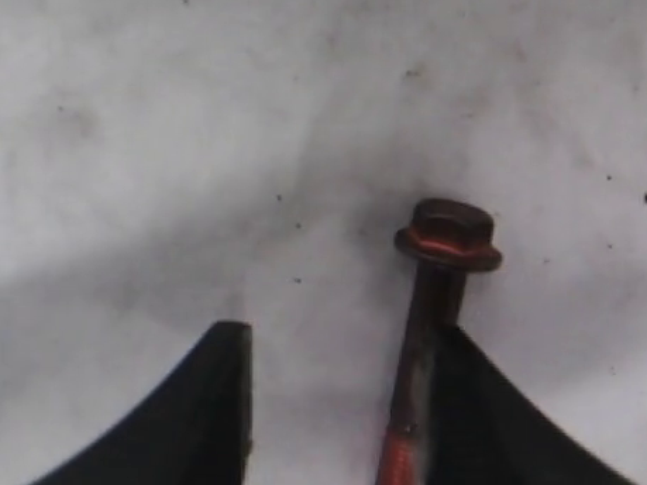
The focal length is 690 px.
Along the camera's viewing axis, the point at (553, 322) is 0.153 m out.
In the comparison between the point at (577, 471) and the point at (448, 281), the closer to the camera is the point at (577, 471).
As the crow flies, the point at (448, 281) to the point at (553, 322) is 0.033 m.
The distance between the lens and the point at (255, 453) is 0.146 m.
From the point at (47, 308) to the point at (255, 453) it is 0.051 m.
